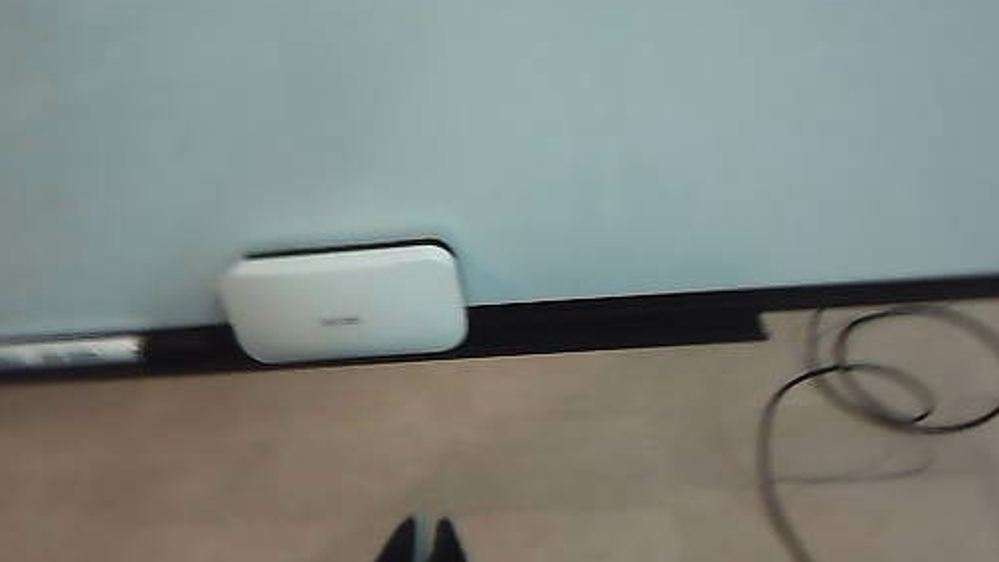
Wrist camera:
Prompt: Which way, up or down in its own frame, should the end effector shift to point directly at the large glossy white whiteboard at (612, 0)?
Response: For pointing at the large glossy white whiteboard at (612, 0), the required vertical shift in gripper coordinates is down.

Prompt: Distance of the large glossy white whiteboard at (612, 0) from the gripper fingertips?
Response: The fingertips are 33.9 cm from the large glossy white whiteboard.

